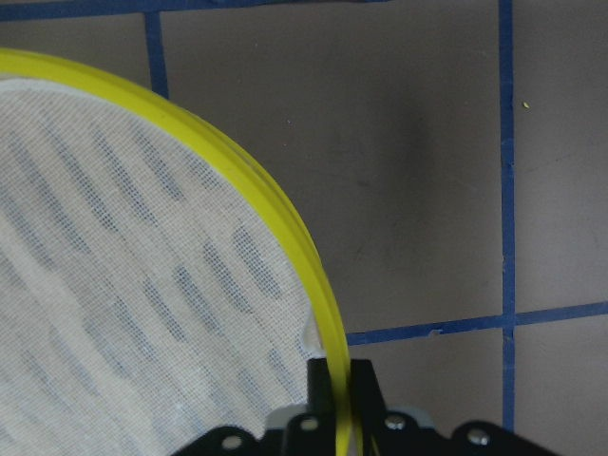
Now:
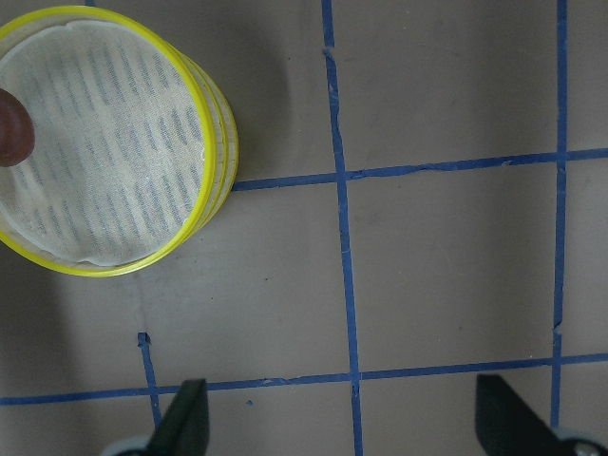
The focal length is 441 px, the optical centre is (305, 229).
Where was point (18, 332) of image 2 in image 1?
out of view
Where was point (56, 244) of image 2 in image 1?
out of view
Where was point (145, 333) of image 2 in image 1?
out of view
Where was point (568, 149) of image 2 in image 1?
[517, 311]
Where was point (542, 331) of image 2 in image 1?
out of view
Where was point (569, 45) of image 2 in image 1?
[516, 173]
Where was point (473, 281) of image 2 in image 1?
out of view
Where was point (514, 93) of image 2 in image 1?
[443, 239]
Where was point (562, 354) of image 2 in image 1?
out of view
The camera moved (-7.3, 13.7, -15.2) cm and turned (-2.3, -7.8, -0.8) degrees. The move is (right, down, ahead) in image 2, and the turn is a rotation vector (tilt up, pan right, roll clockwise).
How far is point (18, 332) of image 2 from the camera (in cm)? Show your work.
Same point in image 1: out of view, so can't triangulate
Depth ≈ 52.4 cm
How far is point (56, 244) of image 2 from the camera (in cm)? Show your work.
Same point in image 1: out of view, so can't triangulate
Depth ≈ 39.9 cm
